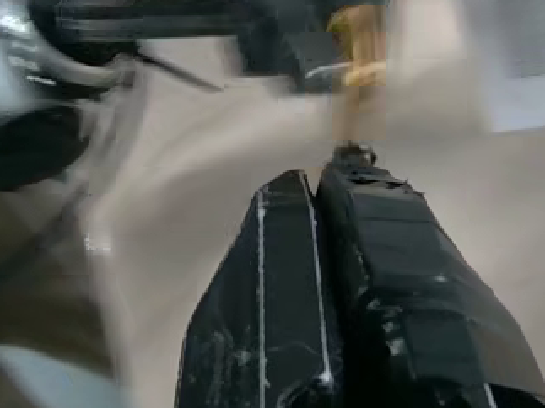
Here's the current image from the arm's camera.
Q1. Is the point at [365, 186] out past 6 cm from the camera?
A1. Yes

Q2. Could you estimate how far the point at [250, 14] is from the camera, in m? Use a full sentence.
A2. The point at [250, 14] lies at roughly 0.154 m from the camera.

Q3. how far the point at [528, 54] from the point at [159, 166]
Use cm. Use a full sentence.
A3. From the point at [528, 54] to the point at [159, 166] it is 21.5 cm.

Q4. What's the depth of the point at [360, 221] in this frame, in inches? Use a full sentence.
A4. The point at [360, 221] is at a depth of 2.9 in.

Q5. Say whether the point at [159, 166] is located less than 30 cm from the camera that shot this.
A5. No

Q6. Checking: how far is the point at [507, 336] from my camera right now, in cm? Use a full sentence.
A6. From the lens, the point at [507, 336] is about 6.5 cm away.

